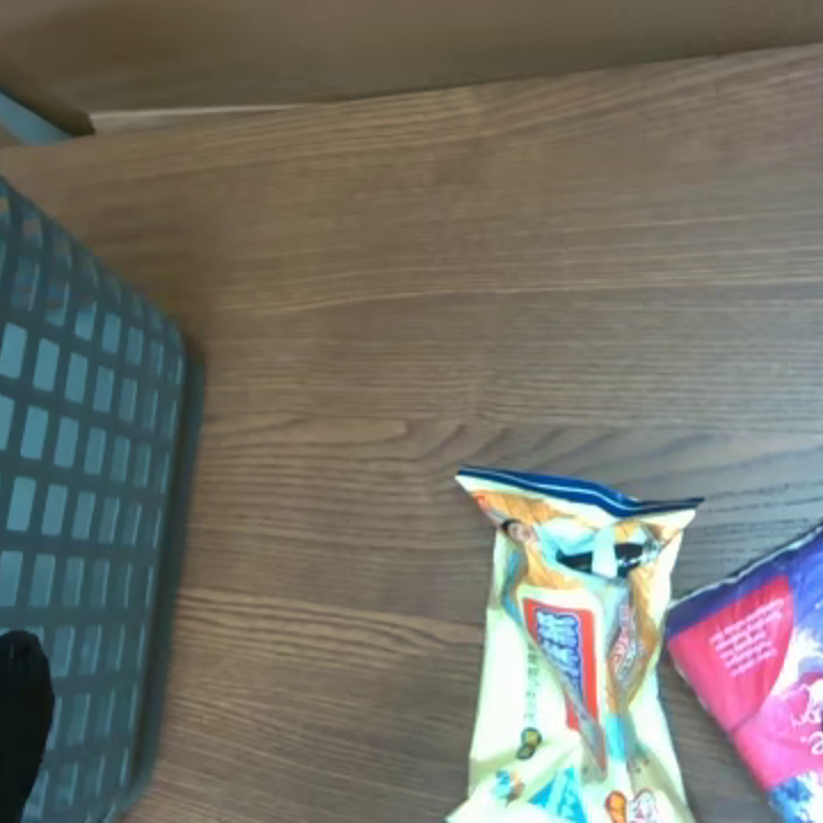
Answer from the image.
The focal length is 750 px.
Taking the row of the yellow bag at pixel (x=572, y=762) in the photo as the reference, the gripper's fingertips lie above it.
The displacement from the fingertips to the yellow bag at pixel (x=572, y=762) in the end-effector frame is 77 millimetres right, 262 millimetres down and 196 millimetres forward.
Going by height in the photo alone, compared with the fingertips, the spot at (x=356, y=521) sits higher.
